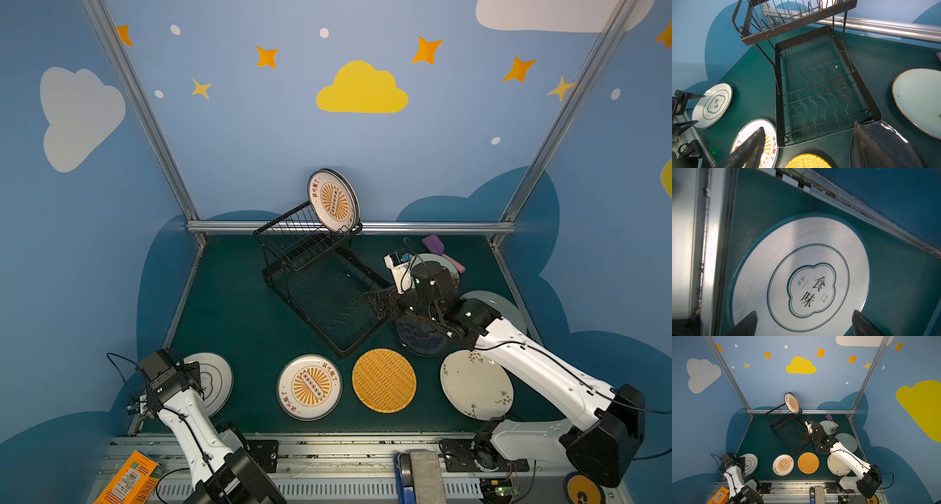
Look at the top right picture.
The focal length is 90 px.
By how much, and which way, is the navy plate seen at (883,145) off to the side of the gripper (metres)? Leave out the unit. Use signs: + is left.
-0.055
